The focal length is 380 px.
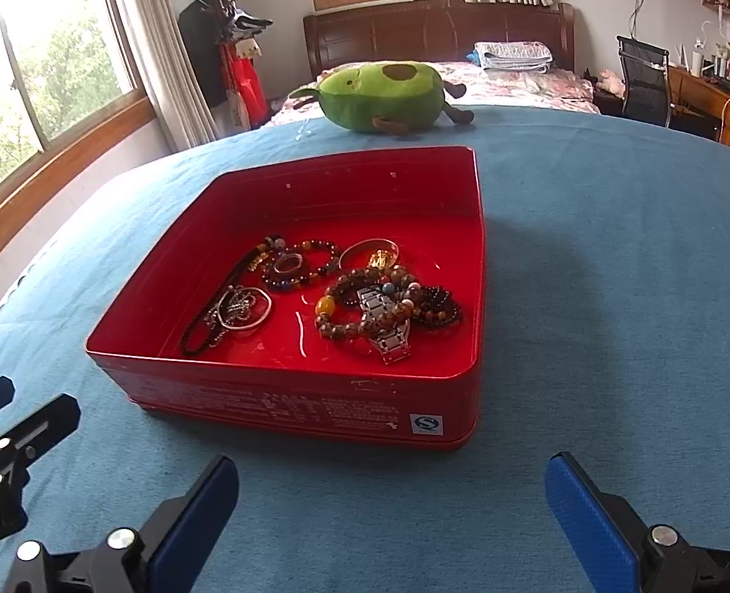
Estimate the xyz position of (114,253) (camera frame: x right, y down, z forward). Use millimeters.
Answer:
(-352, -72, 454)

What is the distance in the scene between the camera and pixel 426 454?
187 millimetres

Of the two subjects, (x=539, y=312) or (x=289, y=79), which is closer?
(x=539, y=312)

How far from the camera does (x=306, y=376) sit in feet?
0.519

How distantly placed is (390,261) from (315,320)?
75 mm

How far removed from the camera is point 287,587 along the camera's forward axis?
0.146 metres

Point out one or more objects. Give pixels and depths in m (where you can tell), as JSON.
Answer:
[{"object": "metal watch", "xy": [393, 343], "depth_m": 0.233}, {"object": "dark bead bracelet", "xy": [299, 268]}, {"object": "green avocado plush toy", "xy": [381, 94], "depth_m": 0.479}, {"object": "black cord necklace", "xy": [211, 322]}, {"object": "blue cloth", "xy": [671, 297], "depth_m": 0.227}, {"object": "red tin box", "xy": [292, 402], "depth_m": 0.179}]

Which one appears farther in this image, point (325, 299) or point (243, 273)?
point (243, 273)

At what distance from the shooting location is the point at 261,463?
0.200 meters

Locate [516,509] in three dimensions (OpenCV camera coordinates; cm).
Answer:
(7.4, 10.3, 15.5)

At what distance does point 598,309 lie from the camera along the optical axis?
23.4 cm

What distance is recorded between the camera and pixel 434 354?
232mm

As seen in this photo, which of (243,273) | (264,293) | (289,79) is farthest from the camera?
(289,79)

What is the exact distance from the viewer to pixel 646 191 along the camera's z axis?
13.16 inches

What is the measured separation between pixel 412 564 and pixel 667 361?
0.668 feet

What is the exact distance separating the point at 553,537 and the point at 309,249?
0.952 feet

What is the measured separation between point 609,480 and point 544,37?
2.771 m

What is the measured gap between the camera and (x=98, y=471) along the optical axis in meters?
0.211
